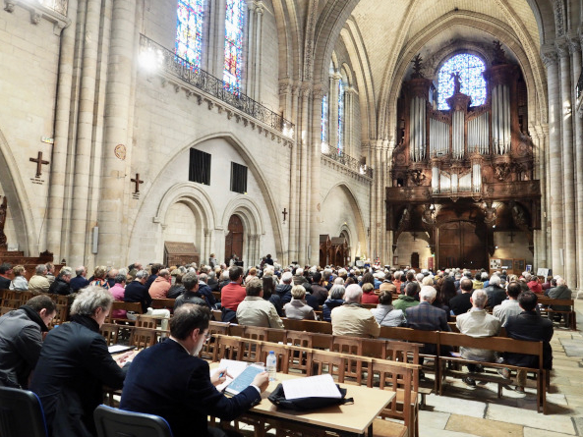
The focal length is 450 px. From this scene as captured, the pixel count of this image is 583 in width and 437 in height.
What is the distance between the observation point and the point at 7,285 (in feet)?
24.4

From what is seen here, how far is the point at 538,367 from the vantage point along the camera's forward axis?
15.7 ft

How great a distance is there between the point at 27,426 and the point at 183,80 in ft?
40.3

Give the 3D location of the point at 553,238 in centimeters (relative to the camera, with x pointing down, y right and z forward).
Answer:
(70, 926, 1591)

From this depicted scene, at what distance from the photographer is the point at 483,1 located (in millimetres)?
24252

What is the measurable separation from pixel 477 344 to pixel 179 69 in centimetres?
1175

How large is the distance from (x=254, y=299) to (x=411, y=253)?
23546 mm

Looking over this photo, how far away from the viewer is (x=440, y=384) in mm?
5090

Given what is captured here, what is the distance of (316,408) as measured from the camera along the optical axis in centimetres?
250

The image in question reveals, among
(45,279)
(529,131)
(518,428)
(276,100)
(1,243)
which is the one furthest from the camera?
(529,131)

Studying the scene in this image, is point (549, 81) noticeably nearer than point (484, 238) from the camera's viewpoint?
Yes

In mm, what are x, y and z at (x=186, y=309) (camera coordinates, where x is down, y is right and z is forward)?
(485, -558, 2383)

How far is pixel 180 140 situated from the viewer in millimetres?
13342

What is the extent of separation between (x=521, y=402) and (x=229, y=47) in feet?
50.0

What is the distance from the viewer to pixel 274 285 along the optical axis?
26.2 ft

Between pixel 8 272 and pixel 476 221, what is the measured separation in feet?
76.4

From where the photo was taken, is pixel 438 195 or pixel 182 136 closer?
pixel 182 136

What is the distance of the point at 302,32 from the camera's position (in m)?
19.6

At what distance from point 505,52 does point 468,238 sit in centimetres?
1123

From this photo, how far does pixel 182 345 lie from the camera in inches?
92.7

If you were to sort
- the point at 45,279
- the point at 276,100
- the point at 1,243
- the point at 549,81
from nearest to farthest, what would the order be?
the point at 45,279 < the point at 1,243 < the point at 549,81 < the point at 276,100

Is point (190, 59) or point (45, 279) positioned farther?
point (190, 59)

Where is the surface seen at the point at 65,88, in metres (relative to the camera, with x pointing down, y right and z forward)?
(-2.93, -5.11, 10.17)
